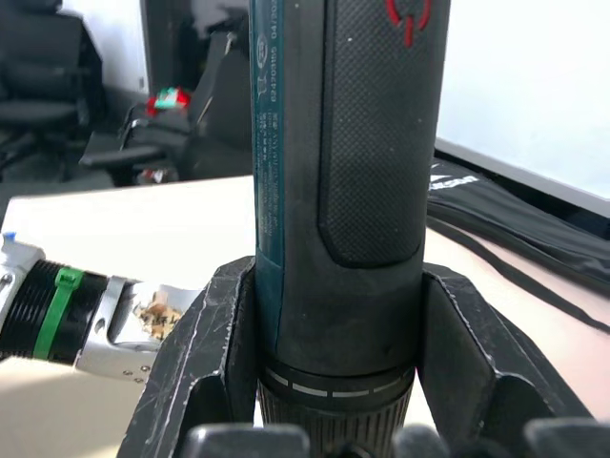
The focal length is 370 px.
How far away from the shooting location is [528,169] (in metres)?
0.85

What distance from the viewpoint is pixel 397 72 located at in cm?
6.1

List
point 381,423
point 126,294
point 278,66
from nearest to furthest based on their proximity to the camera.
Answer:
point 278,66 < point 381,423 < point 126,294

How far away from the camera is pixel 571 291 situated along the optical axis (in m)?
0.51

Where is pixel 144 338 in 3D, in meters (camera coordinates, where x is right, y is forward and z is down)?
(-0.094, 0.216, 0.066)

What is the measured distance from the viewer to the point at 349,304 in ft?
0.23

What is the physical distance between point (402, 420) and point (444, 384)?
0.03 metres

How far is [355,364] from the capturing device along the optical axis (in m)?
0.07

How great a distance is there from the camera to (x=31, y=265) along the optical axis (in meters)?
0.22

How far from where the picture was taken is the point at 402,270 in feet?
0.24

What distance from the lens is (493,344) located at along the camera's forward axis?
0.199 ft

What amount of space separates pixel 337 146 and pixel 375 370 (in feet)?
0.15

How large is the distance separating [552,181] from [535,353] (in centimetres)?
90.5

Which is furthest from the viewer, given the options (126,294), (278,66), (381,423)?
(126,294)

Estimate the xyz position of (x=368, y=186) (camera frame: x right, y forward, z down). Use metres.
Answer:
(0.011, 0.065, -0.006)

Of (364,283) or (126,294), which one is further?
(126,294)

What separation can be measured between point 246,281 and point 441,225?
611 mm

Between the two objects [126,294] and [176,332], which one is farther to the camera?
[126,294]

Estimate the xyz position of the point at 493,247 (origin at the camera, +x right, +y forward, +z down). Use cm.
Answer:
(29.3, 58.5, 3.7)

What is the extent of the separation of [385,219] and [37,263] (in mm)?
232

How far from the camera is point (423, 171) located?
68 millimetres

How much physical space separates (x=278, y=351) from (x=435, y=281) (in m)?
0.04

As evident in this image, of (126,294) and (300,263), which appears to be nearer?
(300,263)
